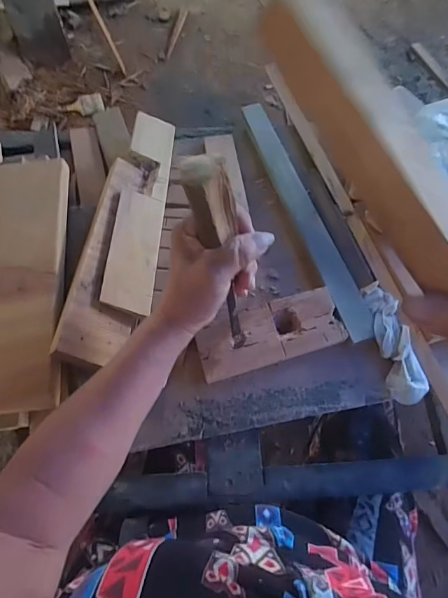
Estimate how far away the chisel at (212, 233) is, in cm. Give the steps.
Opposite edges: (188, 156), (244, 343)
Actual size: about 17.1 cm
Size in the image = sqrt((244 - 188)^2 + (343 - 156)^2) = 195 px
Focal length: about 400 px
Distance from the camera = focal length * actual size / size in the image = 400 * 17.1 / 195 = 35.1 cm
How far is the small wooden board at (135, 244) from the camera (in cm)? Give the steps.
Opposite edges: (144, 194), (123, 310)
Actual size: about 12.9 cm
Size in the image = sqrt((144 - 123)^2 + (310 - 194)^2) = 118 px
Distance from the camera = focal length * actual size / size in the image = 400 * 12.9 / 118 = 43.7 cm
